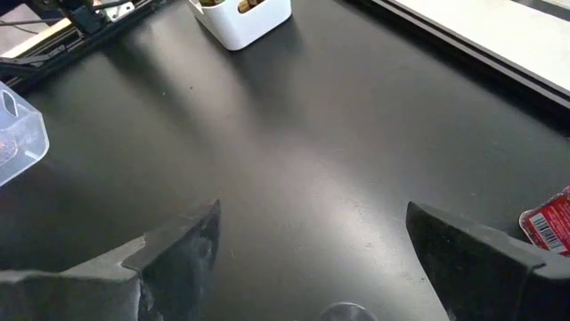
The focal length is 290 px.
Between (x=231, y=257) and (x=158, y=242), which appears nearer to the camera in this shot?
(x=158, y=242)

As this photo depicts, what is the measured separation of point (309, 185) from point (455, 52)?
0.247 meters

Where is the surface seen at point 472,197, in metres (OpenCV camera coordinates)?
(0.175, 0.034, 0.274)

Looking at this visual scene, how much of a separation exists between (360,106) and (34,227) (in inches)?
17.77

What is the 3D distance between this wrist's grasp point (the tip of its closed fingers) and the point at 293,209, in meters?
0.203

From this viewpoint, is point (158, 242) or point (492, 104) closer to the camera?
point (158, 242)

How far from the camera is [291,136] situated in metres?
0.355

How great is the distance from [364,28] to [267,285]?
36.6 cm

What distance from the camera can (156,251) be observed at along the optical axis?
65mm

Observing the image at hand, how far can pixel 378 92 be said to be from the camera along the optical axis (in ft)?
1.170

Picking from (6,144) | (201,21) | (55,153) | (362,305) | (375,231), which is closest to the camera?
(362,305)

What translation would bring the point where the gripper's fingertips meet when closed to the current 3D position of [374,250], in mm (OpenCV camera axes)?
(70, 64, 162)

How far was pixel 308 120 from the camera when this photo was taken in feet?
1.180

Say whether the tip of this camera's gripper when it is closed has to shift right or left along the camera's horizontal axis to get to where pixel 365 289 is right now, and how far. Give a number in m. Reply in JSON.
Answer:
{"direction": "right", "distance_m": 0.058}

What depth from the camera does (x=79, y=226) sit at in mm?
362

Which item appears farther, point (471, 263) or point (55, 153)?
point (55, 153)

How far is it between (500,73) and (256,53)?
0.319 meters

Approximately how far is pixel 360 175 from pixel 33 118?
51.2 centimetres

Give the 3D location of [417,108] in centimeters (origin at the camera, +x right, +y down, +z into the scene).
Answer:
(14.9, -6.2, 33.4)

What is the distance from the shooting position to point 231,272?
29.2cm

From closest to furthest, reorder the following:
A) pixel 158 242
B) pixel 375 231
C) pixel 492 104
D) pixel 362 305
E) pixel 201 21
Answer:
pixel 158 242 → pixel 362 305 → pixel 375 231 → pixel 492 104 → pixel 201 21

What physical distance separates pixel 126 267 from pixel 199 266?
0.103ft

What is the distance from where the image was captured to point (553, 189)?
0.261m

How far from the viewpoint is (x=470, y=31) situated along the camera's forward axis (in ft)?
1.167

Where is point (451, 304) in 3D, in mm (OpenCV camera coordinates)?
(47, 41, 83)

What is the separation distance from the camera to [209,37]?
19.37 inches

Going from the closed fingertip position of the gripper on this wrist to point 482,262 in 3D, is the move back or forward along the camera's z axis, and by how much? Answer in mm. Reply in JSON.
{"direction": "back", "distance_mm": 38}
